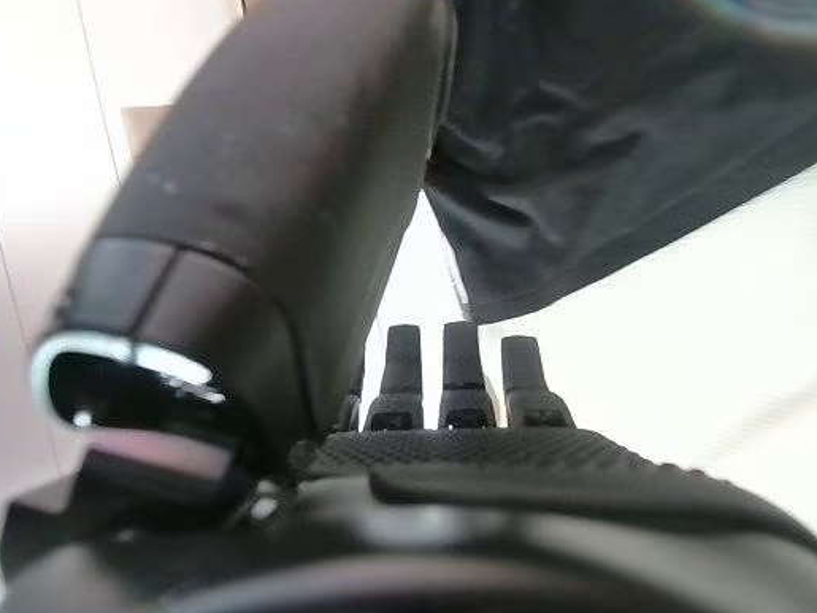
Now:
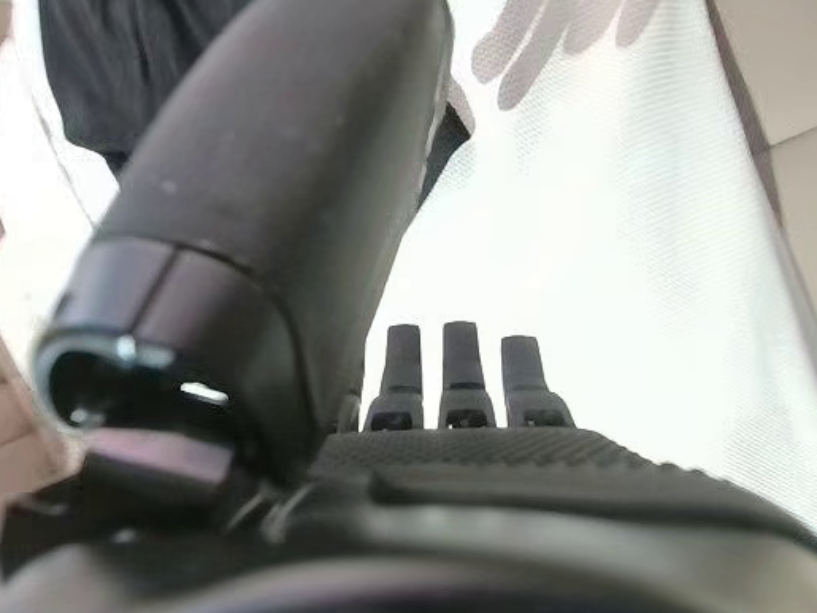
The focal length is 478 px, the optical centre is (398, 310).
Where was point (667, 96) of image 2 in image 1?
out of view
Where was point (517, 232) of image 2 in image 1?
out of view
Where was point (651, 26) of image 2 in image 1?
out of view
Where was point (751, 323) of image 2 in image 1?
out of view
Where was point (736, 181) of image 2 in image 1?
out of view
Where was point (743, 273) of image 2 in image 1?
out of view
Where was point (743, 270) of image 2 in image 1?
out of view
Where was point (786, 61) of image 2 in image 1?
out of view
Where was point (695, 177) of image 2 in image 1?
out of view
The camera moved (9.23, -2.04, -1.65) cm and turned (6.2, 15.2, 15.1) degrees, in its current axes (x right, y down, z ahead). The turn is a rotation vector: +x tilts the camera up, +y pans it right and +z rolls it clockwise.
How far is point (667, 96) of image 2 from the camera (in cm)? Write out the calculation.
In image 1: out of view, so can't triangulate
Depth by eye ≈ 33.6 cm
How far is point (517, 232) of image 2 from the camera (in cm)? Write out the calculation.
In image 1: out of view, so can't triangulate
Depth by eye ≈ 33.6 cm
